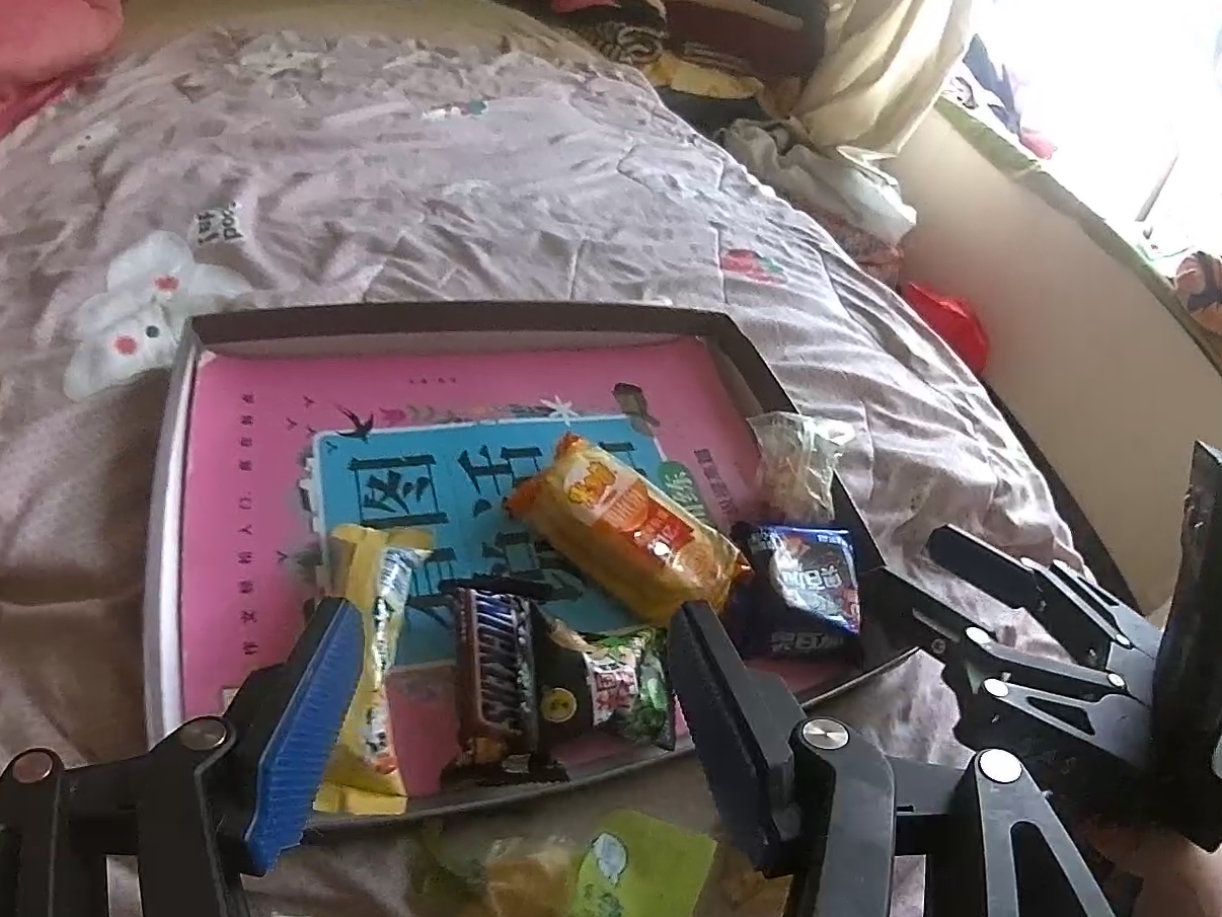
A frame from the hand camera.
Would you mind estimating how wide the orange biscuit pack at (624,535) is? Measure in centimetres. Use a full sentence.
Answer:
For the orange biscuit pack at (624,535), the width is 4.7 centimetres.
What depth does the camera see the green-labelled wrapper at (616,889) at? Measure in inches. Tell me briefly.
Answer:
The depth of the green-labelled wrapper at (616,889) is 5.7 inches.
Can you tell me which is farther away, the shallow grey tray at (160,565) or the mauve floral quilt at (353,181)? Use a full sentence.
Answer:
Measured from the camera, the farther of the shallow grey tray at (160,565) and the mauve floral quilt at (353,181) is the mauve floral quilt.
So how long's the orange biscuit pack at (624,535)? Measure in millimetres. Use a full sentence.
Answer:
In real life, the orange biscuit pack at (624,535) is about 90 millimetres long.
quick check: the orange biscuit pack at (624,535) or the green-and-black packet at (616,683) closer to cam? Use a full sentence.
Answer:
Of the orange biscuit pack at (624,535) and the green-and-black packet at (616,683), the lower depth value goes to the green-and-black packet.
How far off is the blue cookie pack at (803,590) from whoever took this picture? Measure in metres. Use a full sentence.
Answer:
The camera is separated from the blue cookie pack at (803,590) by 0.241 metres.
